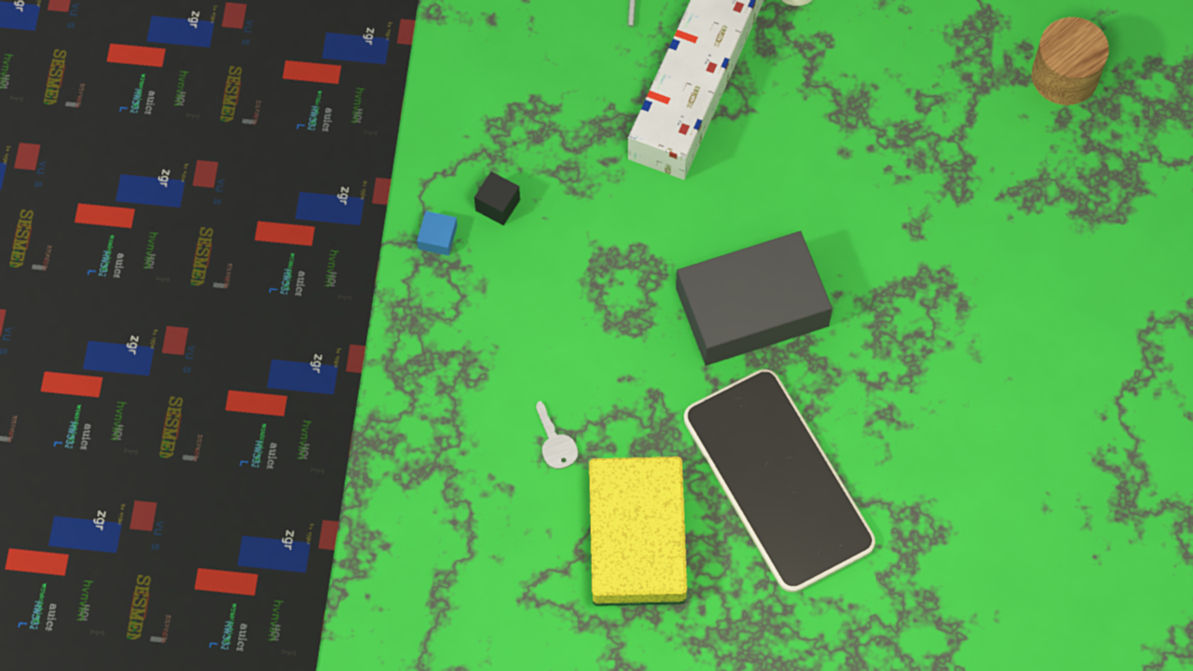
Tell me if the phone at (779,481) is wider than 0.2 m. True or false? false
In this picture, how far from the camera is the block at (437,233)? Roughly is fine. 2.0 m
